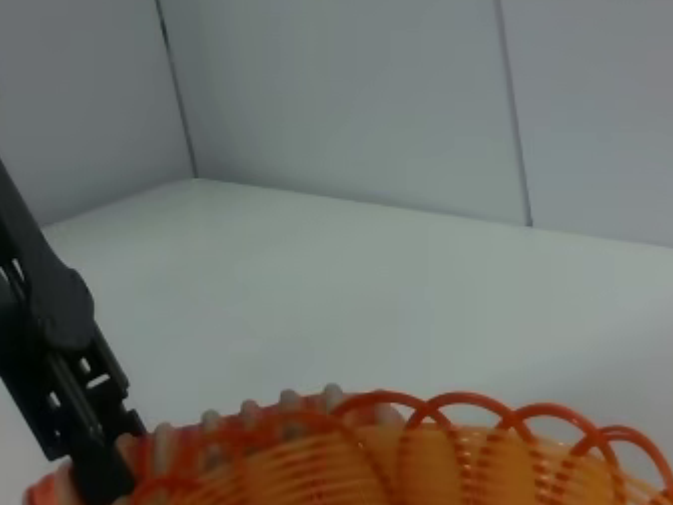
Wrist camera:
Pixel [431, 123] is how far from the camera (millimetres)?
About 774 mm.
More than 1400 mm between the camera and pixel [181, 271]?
No.
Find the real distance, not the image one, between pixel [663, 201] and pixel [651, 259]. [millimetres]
About 31 mm.
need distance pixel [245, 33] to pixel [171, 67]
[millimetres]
About 146 mm.
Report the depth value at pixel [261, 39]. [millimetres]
About 904 mm.
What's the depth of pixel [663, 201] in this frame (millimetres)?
About 643 mm.
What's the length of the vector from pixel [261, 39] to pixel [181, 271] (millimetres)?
About 209 mm.
